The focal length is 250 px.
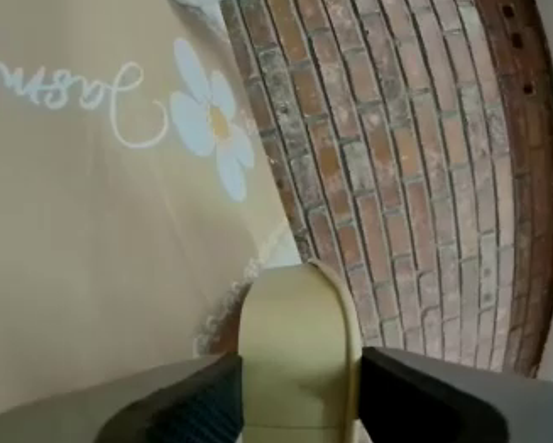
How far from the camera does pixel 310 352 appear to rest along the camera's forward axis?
0.086 metres

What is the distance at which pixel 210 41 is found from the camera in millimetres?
302

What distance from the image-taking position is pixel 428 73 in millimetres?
464

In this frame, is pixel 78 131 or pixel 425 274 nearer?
pixel 78 131

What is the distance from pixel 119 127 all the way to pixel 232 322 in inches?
6.15

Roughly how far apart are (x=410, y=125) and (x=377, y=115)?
0.077 m

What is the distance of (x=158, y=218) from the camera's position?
14.8cm

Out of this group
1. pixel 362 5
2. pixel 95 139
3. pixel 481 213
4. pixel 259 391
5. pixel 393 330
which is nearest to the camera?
pixel 259 391

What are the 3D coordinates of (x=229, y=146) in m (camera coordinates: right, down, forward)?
(-0.055, -0.086, 0.286)

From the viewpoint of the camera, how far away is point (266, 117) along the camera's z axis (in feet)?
1.832

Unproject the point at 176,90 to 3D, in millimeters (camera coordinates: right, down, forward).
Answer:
(-87, -112, 201)

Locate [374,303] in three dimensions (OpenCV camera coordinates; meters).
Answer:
(0.265, 0.224, 0.644)

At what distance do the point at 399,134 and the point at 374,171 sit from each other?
0.334ft

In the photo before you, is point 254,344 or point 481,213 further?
point 481,213

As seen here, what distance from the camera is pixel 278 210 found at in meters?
0.416

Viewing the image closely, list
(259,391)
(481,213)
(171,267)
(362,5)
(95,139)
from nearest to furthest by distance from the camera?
(259,391)
(95,139)
(171,267)
(362,5)
(481,213)

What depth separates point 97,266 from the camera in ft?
0.328

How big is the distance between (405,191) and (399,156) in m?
0.084

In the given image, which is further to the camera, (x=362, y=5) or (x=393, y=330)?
(x=393, y=330)

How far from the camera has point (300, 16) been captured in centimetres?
47.9

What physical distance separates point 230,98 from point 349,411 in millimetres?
361

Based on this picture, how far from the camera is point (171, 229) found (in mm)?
157

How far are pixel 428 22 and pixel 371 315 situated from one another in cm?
75.0
